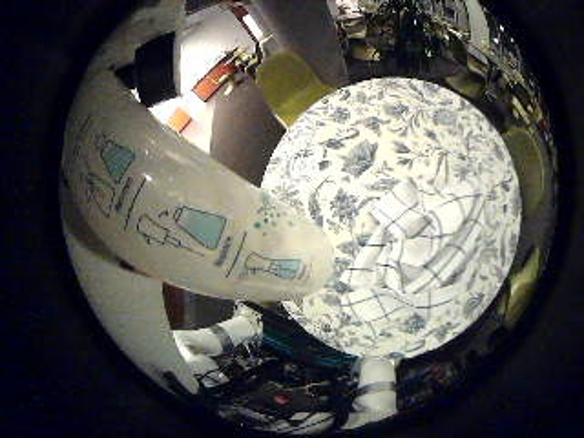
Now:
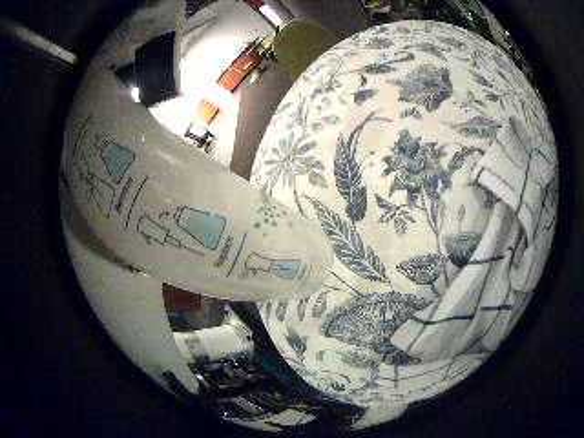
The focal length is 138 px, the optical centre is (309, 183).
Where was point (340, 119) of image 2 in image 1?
[310, 178]
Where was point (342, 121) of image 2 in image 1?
[311, 179]
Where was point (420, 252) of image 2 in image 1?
[344, 240]
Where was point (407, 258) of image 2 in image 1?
[339, 242]
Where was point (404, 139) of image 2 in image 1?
[339, 192]
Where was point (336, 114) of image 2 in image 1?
[308, 174]
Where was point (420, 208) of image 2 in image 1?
[344, 223]
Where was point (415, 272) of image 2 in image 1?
[343, 248]
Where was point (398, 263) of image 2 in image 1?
[336, 244]
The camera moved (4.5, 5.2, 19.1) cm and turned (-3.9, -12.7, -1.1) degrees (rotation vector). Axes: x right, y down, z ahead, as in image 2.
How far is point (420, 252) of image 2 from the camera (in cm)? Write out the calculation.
Same point in image 1: (344, 240)
Lens distortion: too large to triangulate
Estimated depth: about 9.3 cm
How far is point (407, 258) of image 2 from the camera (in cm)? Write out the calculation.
Same point in image 1: (339, 242)
Lens distortion: too large to triangulate
Estimated depth: about 9.8 cm
